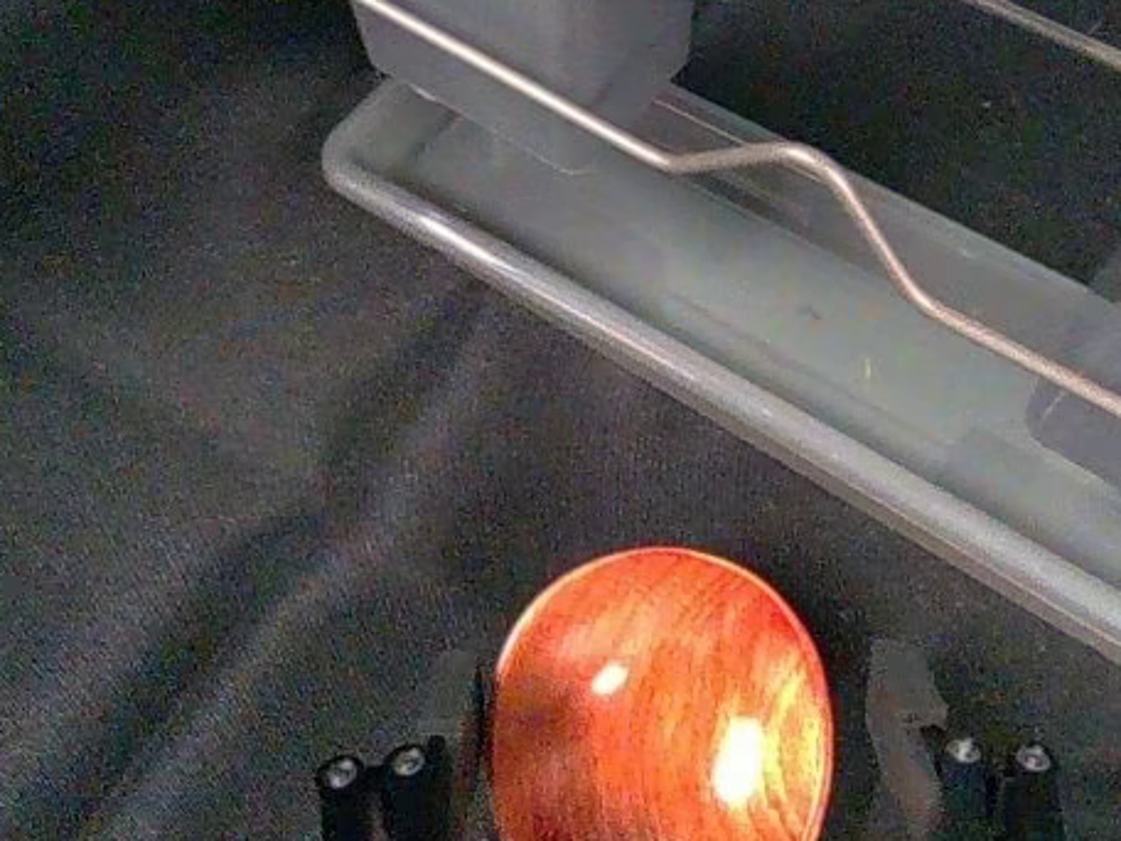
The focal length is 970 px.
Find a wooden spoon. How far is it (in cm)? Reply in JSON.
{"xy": [664, 702], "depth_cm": 17.0}
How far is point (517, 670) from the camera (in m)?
0.170
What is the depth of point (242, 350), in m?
0.221
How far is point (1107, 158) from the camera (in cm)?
25.2
